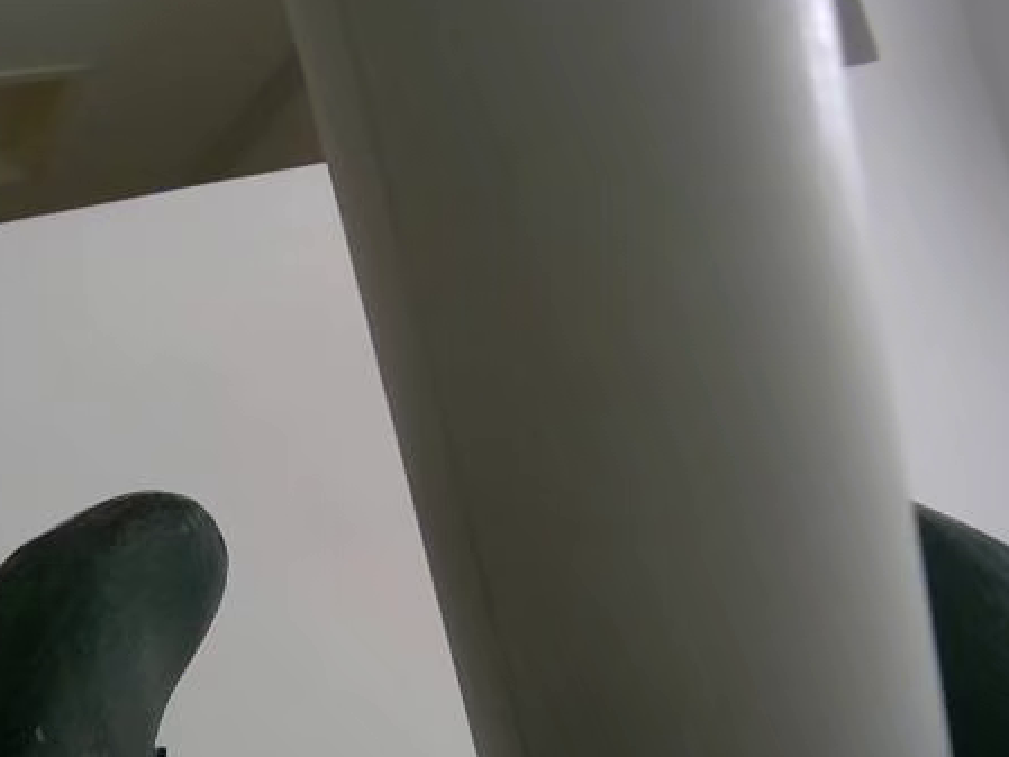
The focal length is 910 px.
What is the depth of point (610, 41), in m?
0.057
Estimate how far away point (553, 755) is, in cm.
6.6
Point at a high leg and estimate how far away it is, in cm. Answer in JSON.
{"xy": [621, 347], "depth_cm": 6.0}
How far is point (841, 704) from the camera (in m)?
0.060
